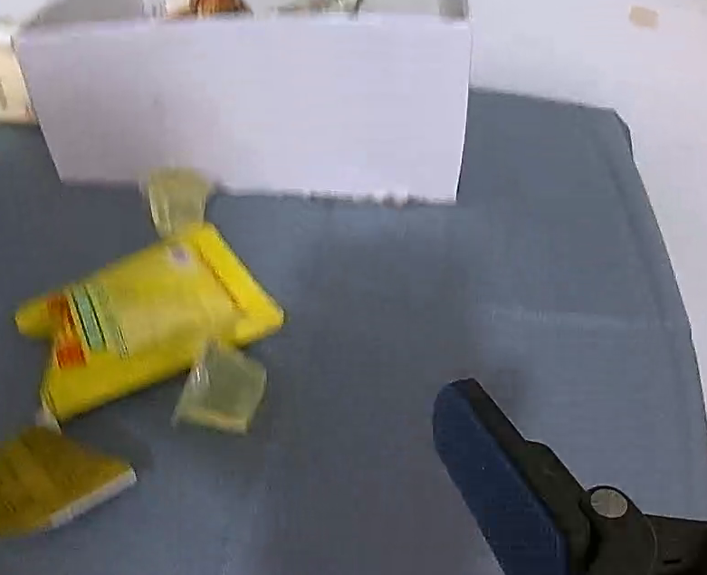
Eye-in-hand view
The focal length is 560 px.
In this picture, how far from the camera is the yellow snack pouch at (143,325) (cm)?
roughly 26.1cm
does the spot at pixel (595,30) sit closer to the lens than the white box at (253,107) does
no
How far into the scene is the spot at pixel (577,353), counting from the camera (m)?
roughly 0.273m
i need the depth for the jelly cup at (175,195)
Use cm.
roughly 31.8cm
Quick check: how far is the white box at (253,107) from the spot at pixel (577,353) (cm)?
roughly 22.5cm
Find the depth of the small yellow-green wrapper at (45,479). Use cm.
roughly 18.5cm
